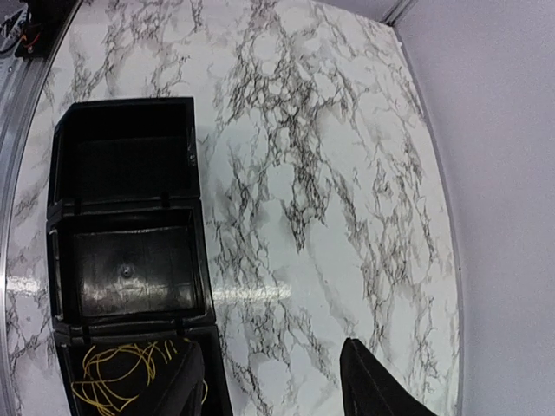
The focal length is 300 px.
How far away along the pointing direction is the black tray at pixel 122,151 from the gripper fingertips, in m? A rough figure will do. 0.28 m
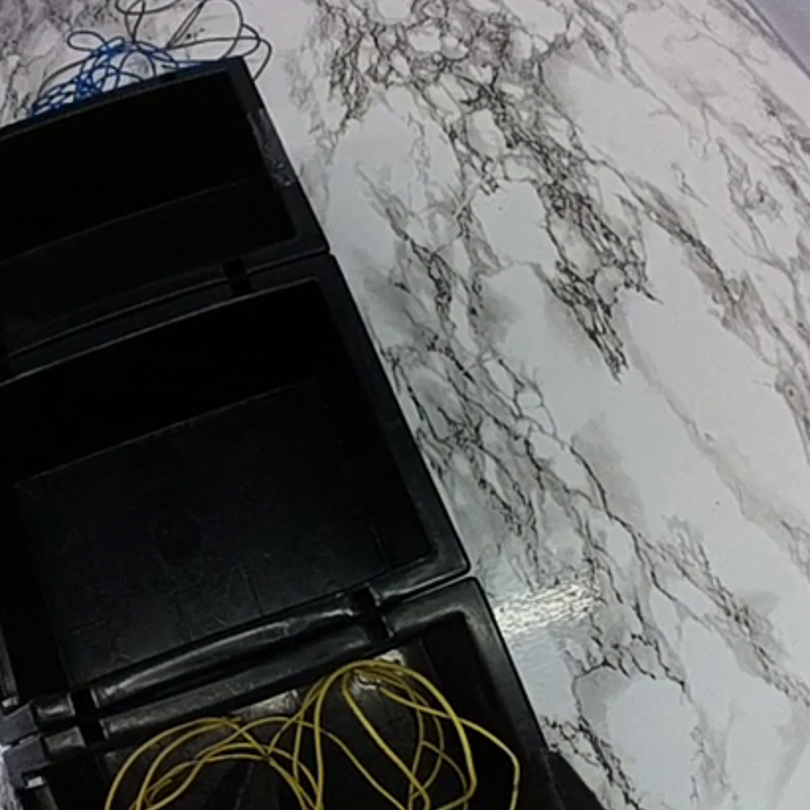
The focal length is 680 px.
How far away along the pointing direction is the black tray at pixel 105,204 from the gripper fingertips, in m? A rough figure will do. 0.26 m
